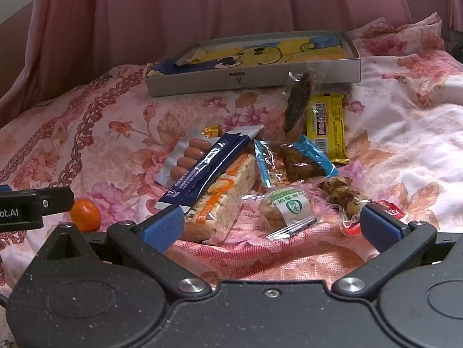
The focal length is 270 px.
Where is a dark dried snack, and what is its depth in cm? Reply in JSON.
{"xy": [300, 94], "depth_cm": 36.1}
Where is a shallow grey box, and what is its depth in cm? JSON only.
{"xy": [346, 70], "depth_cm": 37.7}
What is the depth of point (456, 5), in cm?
62.7
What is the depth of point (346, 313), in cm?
4.7
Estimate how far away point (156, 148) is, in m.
0.368
